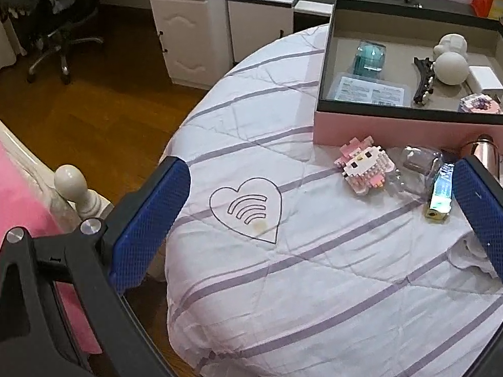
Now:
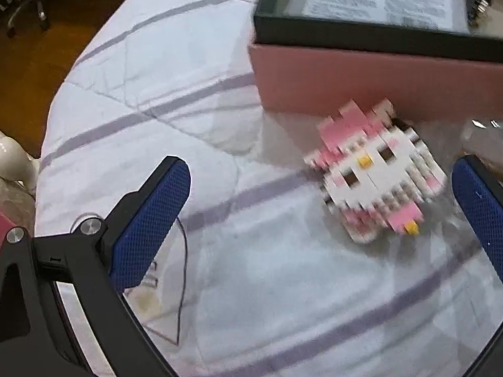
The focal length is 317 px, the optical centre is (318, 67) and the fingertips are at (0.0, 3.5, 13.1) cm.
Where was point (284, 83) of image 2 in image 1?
[327, 129]
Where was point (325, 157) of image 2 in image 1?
[343, 160]
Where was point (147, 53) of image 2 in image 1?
[248, 114]
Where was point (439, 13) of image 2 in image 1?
[397, 99]
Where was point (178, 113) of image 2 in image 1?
[271, 143]
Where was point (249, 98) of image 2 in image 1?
[306, 137]
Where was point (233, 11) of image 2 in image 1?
[293, 96]
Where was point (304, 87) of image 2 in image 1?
[335, 131]
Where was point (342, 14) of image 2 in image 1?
[352, 100]
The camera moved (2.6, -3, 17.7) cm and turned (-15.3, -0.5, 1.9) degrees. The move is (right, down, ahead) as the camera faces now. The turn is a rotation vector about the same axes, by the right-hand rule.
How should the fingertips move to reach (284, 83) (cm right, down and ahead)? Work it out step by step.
In image 1: (327, 129)
Lens distortion: small
Without the rotation = (327, 129) rotated by (15.3, 0.5, -1.9) degrees = (330, 43)
Disparity in x = 330 - 284 = 46 px
Pixels from centre = 330 - 318 = 12 px
Depth = (focal length * move right - pixels from centre * move ahead) / disparity = (317 * 2.6 - 12 * 17.7) / 46 = (824.2 - 212.4) / 46 = 611.8 / 46 = 13.3 cm
Right of the camera = (x - centre x) * depth / focal length = (284 - 318) * 13.3 / 317 = -1.4 cm
Down from the camera = (y - centre y) * depth / focal length = (83 - 67) * 13.3 / 317 = 0.7 cm
Offset = (right, down, depth) - fingertips = (-1.4, 0.7, 13.3) - (0.0, 3.5, 13.1) = (-1.4, -2.8, 0.2) cm
Would the fingertips close on that exact spot? no
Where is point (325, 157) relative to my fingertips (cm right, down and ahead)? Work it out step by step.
In image 1: (343, 160)
Lens distortion: small
Without the rotation = (343, 160) rotated by (15.3, 0.5, -1.9) degrees = (346, 72)
Disparity in y = 72 - 157 = -85 px
Pixels from centre = 72 - 67 = 5 px
Depth = (focal length * move down - pixels from centre * move ahead) / disparity = (317 * (-3) - 5 * 17.7) / (-85) = (-951 - 88.5) / (-85) = -1039.5 / (-85) = 12.2 cm
Right of the camera: about 0.2 cm
Down from the camera: about 3.6 cm
Offset = (right, down, depth) - fingertips = (0.2, 3.6, 12.2) - (0.0, 3.5, 13.1) = (0.2, 0.1, -0.9) cm
Would the fingertips close on that exact spot? yes
